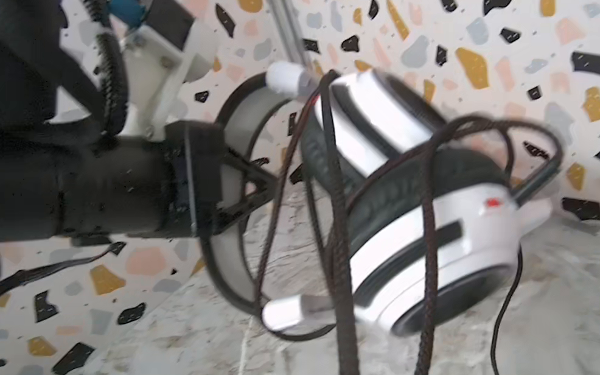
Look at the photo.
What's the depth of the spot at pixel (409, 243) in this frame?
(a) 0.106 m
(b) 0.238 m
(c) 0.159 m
(c)
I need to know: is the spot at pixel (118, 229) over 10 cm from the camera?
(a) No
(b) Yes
(b)
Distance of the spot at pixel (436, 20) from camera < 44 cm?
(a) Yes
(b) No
(b)
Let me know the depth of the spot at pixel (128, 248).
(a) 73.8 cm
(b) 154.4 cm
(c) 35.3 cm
(a)
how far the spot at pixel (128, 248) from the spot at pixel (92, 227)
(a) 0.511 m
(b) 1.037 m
(a)
